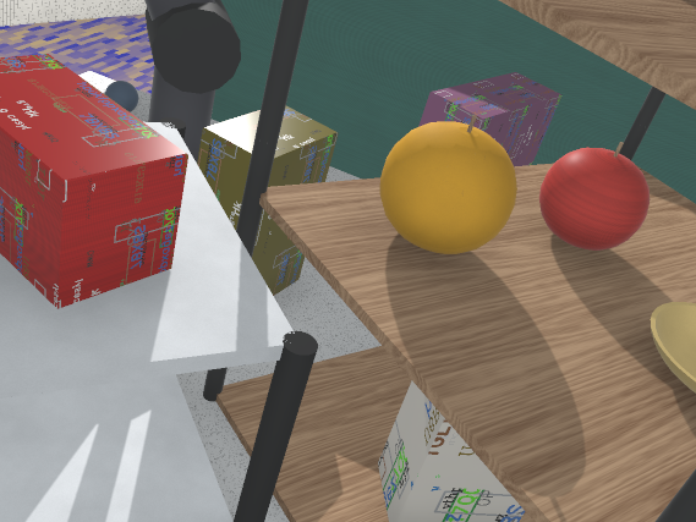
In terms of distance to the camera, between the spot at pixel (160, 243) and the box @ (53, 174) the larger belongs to the spot at pixel (160, 243).
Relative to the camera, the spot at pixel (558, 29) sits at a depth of 27.2 cm.
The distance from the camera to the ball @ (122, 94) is 89.3 cm.
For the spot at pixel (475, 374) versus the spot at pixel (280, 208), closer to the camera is the spot at pixel (475, 374).
